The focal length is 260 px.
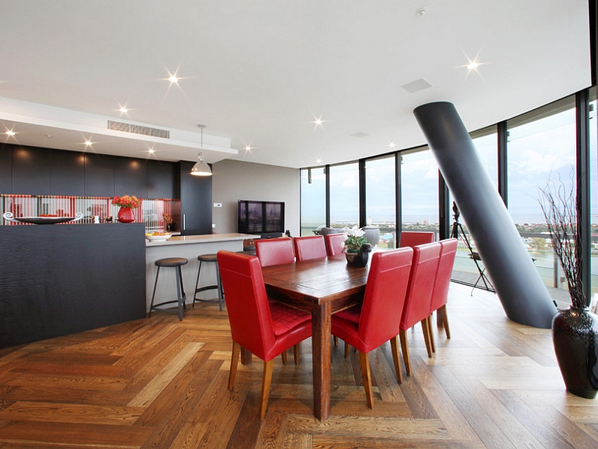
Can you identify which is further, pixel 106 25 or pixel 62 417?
pixel 106 25

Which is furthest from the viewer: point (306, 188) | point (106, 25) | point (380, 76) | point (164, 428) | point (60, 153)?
point (306, 188)

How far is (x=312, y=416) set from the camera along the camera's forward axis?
166cm

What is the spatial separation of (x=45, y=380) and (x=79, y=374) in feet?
0.67

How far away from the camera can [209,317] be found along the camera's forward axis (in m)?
3.34

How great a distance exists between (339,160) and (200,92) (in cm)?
455

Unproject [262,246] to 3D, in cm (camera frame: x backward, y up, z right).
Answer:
(-269, -22, -37)

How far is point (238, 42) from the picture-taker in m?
2.24

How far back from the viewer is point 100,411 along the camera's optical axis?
1.69 meters

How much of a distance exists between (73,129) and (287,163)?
189 inches

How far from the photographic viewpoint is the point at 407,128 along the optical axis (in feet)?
14.7

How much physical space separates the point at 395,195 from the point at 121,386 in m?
5.64

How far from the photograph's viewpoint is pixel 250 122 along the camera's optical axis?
4193mm

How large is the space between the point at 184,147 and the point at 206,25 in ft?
9.88

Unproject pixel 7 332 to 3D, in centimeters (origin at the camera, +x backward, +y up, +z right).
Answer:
(-250, -102, -276)

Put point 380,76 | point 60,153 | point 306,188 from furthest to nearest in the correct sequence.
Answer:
1. point 306,188
2. point 60,153
3. point 380,76

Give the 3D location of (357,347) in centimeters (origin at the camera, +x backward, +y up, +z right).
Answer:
(-175, -81, 39)

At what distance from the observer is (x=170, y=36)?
7.10 feet

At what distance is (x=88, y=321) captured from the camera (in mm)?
2891

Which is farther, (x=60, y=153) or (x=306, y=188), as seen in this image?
(x=306, y=188)

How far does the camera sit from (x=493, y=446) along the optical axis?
4.69 ft

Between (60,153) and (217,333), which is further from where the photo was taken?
(60,153)

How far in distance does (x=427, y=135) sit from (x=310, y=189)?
16.4 feet
